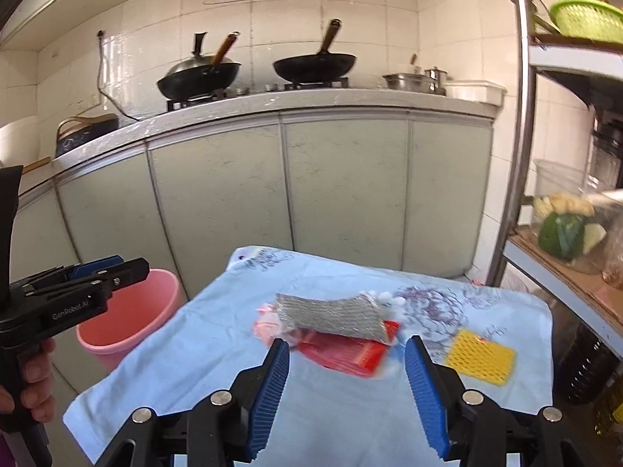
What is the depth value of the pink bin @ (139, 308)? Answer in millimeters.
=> 471
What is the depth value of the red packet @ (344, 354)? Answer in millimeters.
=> 306
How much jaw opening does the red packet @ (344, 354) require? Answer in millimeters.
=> 40
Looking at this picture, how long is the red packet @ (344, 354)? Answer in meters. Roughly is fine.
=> 0.09
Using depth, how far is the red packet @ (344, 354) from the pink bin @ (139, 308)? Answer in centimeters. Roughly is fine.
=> 46
